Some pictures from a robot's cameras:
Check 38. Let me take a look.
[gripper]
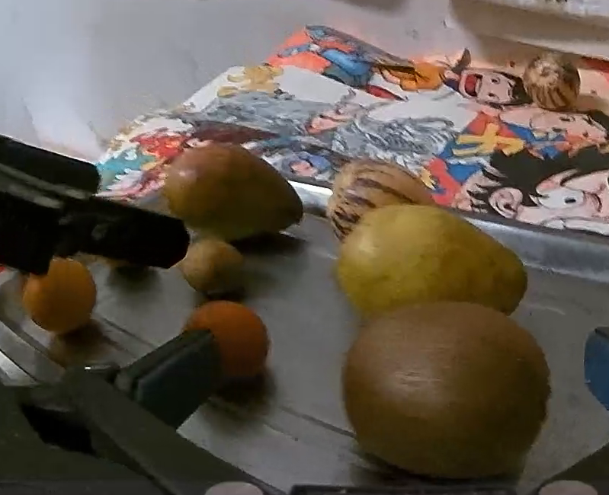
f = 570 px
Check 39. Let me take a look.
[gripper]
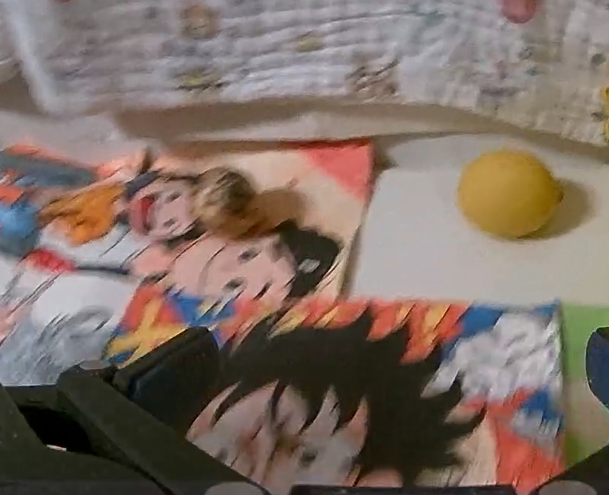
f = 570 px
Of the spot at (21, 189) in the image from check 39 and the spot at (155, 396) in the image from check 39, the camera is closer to the spot at (155, 396) in the image from check 39.
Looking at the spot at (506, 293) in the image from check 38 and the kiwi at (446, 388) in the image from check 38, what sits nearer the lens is the kiwi at (446, 388) in the image from check 38.
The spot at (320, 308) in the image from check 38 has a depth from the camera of twenty-six centimetres.
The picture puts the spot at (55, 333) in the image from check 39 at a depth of thirty-six centimetres.
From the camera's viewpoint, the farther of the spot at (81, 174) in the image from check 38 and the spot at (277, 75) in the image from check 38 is the spot at (277, 75) in the image from check 38.
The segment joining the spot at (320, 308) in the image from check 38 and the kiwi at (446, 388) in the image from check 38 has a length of twelve centimetres.
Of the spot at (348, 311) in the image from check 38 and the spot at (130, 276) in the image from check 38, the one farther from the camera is the spot at (130, 276) in the image from check 38.
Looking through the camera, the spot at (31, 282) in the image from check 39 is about forty centimetres away.
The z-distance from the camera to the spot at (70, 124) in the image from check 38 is one hundred fourteen centimetres.
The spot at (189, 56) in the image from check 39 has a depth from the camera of thirty-eight centimetres.
